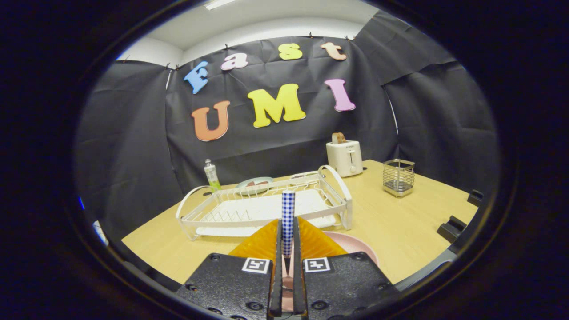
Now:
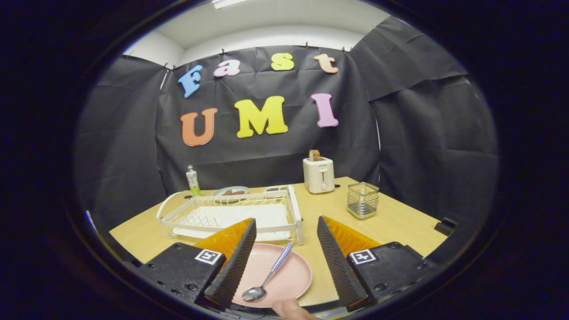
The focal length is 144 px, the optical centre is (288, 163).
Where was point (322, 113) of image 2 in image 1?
[338, 97]
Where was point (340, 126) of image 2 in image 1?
[357, 109]
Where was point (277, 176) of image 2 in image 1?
[300, 164]
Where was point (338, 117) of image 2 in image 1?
[354, 101]
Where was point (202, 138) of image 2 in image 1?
[216, 132]
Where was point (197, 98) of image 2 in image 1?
[207, 93]
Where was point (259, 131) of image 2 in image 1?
[277, 120]
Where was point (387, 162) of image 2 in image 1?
[406, 144]
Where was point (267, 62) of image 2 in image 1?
[275, 53]
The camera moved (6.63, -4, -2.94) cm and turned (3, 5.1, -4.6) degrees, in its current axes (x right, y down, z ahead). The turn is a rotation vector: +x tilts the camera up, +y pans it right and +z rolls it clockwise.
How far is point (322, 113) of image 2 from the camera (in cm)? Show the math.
Match in image 1: (338, 97)
Lens distortion: too large to triangulate
Depth ≈ 94.7 cm
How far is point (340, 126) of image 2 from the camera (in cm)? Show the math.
Match in image 1: (357, 109)
Lens distortion: too large to triangulate
Depth ≈ 97.3 cm
